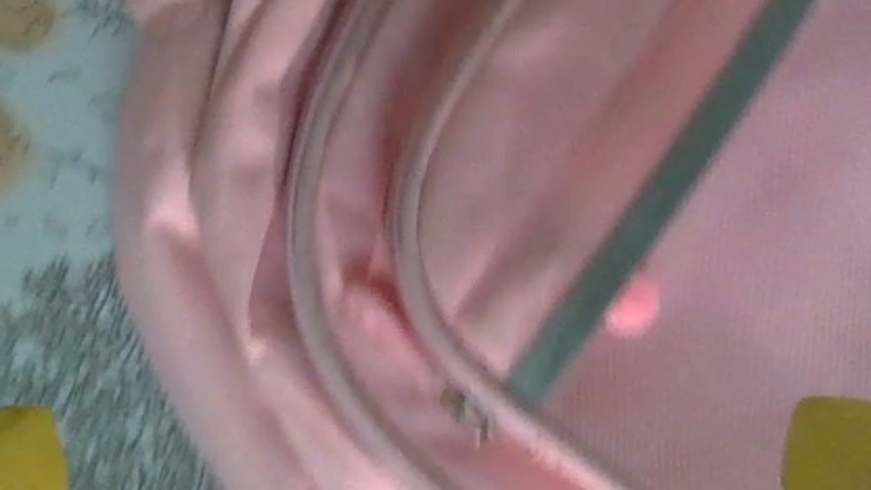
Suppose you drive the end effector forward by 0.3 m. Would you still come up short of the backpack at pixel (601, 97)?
No.
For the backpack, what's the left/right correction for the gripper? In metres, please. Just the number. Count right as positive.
+0.041
